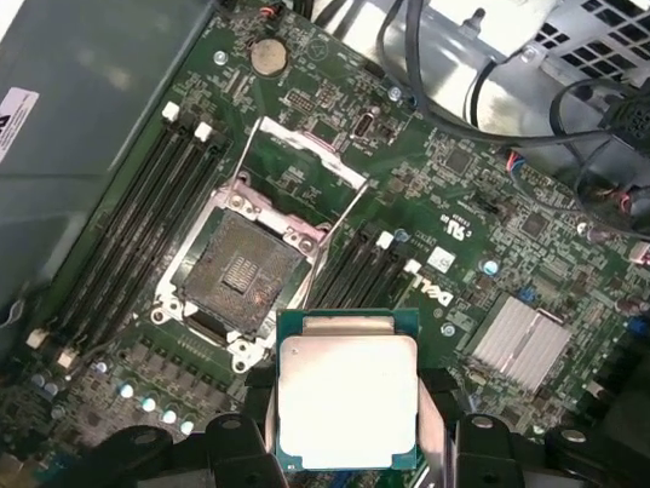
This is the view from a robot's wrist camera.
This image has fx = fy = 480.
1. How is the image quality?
Slightly soft, with bright glare on metal.
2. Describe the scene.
A black gripper holds a processor with a shiny metal lid above a green Dell motherboard. The CPU socket is open and empty, with memory slots on both sides of it. Black cables run across the upper right, and a silver heatsink sits on the right side of the board.
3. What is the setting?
It is the inside of an open computer case with a green circuit board mounted in it.
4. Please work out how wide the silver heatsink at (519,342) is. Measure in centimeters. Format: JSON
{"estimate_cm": 4.7}
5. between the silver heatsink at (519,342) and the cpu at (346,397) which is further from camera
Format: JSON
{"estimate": "silver heatsink"}
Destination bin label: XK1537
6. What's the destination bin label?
XK1537
